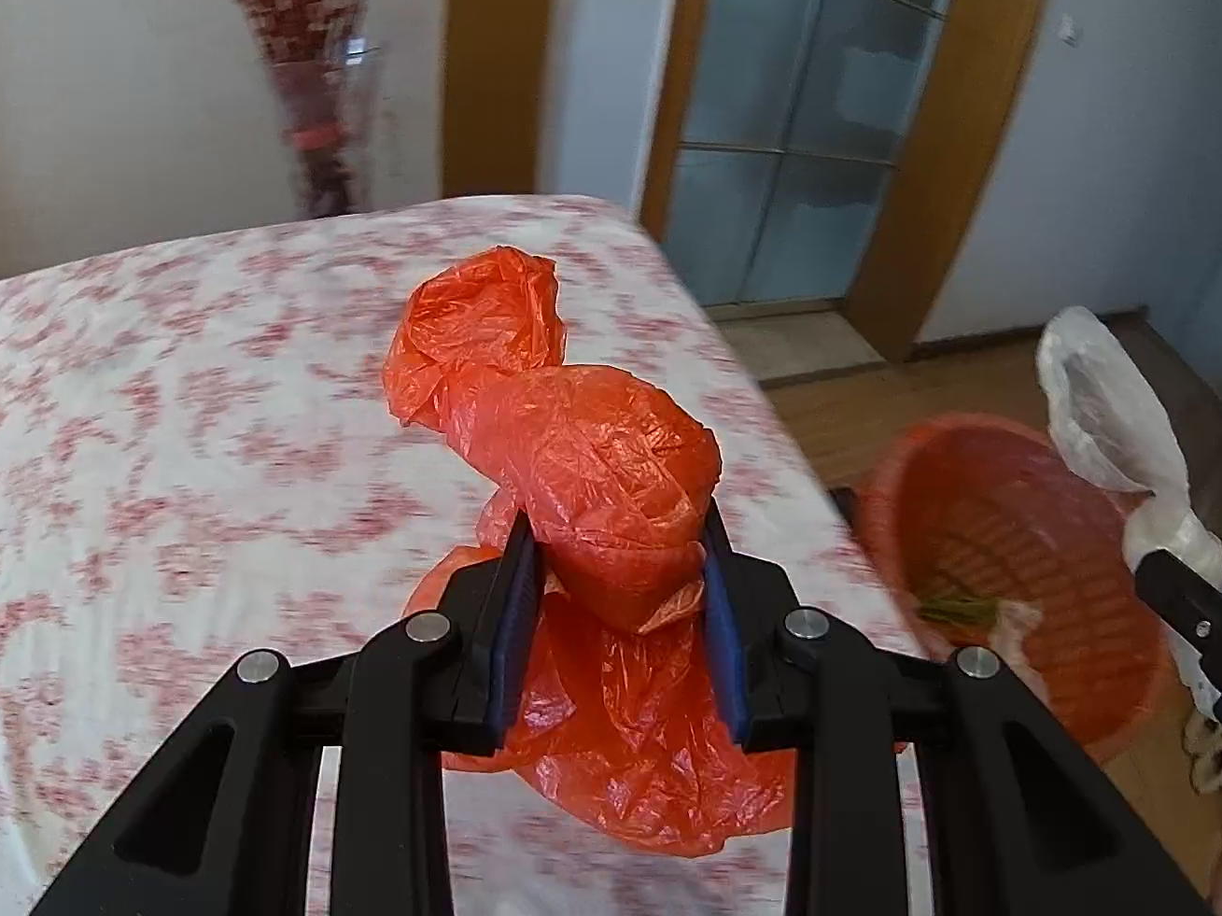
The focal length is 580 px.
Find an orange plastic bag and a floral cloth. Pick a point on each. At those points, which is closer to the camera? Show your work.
Orange plastic bag: pixel (484, 319), depth: about 14.2 cm
Floral cloth: pixel (147, 467), depth: about 23.6 cm
Compare the depths: 14.2 < 23.6
Closer to the camera: orange plastic bag
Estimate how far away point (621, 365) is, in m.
0.363
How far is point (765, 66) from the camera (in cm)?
123.6
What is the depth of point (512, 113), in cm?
83.4
